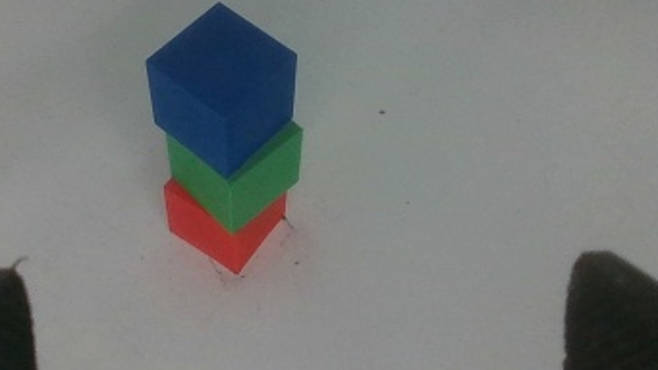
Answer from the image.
Q1. Tell me the sideways offset of the blue cube near <220, 72> relative to the end effector.
A) 2.6 cm to the left B) 2.6 cm to the right
A1. A) 2.6 cm to the left

Q2. 21 cm forward along the gripper axis — would that still leave it short of the blue cube near <220, 72>?
A) No B) Yes
A2. B) Yes

